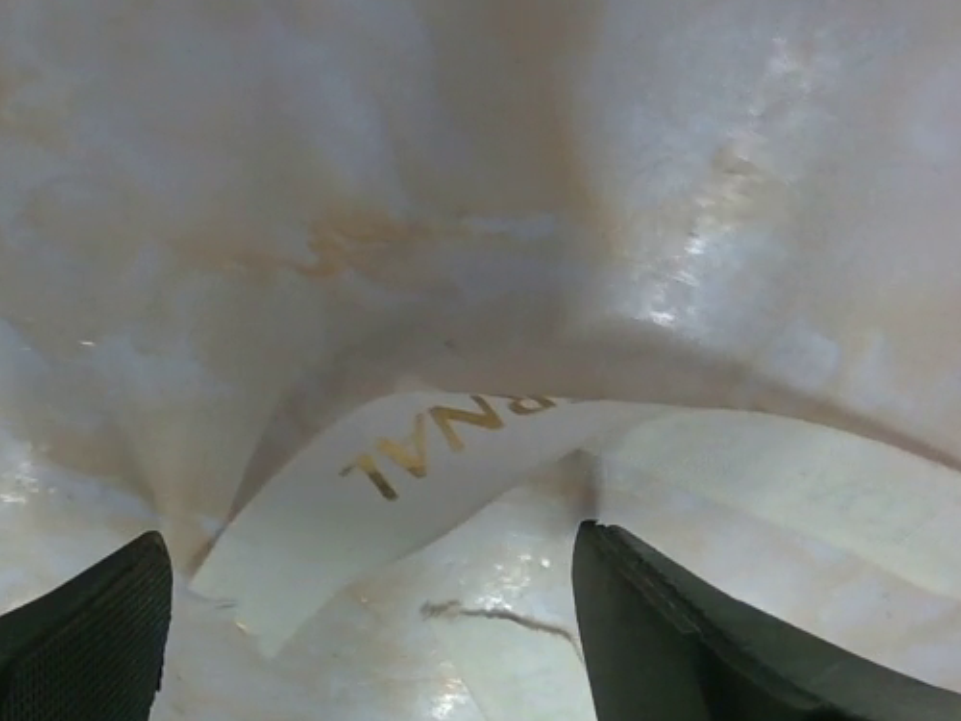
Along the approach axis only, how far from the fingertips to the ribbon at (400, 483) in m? 0.009
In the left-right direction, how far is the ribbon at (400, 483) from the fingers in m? 0.003 right
